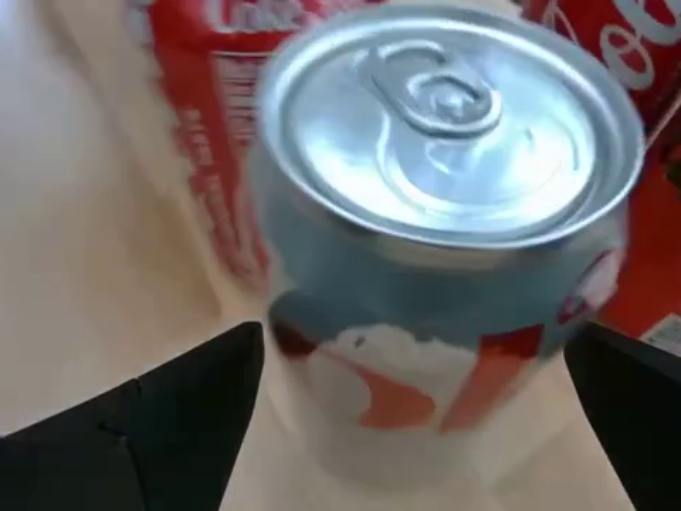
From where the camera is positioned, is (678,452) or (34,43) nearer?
(678,452)

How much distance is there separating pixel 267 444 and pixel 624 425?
0.374 ft

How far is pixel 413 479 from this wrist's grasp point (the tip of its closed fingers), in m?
0.070

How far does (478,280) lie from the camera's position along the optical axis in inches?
2.75

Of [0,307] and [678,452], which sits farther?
[0,307]

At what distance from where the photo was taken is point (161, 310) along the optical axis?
0.187 m

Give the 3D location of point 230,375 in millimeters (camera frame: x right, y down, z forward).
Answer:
(-21, 23, 89)

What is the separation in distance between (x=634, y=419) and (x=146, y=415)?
0.081 m

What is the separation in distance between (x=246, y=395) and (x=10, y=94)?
0.852 ft

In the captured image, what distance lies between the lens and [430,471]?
0.498 ft

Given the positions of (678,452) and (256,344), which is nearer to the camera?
(678,452)

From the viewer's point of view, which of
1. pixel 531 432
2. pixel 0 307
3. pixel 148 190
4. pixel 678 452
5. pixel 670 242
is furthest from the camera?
pixel 148 190

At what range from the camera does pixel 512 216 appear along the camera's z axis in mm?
69

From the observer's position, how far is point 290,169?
0.071 meters

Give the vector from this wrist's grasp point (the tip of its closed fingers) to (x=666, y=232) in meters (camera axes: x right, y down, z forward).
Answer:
(0.083, -0.026, 0.027)

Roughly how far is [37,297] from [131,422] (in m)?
0.157

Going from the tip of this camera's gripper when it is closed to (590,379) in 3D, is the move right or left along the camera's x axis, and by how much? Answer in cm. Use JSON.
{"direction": "right", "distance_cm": 3.3}

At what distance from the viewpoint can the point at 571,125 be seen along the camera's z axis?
0.078m

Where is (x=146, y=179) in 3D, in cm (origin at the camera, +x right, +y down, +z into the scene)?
(-9.3, -3.7, 22.8)

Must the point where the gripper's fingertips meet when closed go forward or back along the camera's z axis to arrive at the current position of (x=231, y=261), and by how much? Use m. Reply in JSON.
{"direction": "forward", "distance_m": 0.068}

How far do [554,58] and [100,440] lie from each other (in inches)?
3.78

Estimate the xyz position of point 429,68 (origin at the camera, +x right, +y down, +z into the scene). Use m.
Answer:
(0.016, -0.034, 0.081)

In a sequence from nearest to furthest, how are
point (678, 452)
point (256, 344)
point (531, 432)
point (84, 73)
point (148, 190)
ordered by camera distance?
point (678, 452), point (256, 344), point (531, 432), point (148, 190), point (84, 73)

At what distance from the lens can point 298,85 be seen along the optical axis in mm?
79

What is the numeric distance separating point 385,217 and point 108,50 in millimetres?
294

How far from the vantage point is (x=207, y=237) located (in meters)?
0.208

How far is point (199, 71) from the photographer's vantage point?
0.337 ft
